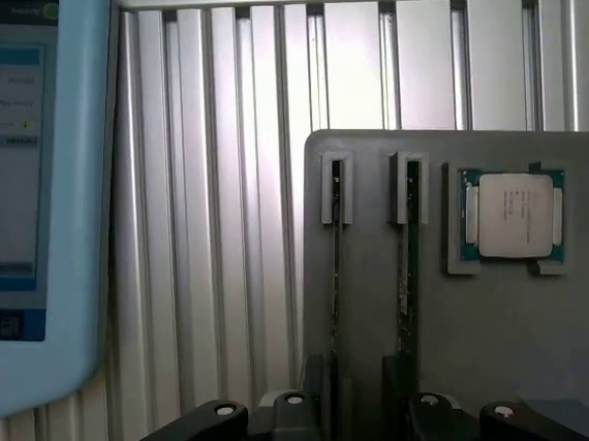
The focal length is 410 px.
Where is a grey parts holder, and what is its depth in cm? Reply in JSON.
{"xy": [506, 333], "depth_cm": 21.7}
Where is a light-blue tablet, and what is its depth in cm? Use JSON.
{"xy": [55, 26], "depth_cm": 19.5}
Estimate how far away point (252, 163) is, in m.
0.227
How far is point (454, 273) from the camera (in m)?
0.208
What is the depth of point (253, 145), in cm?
22.7
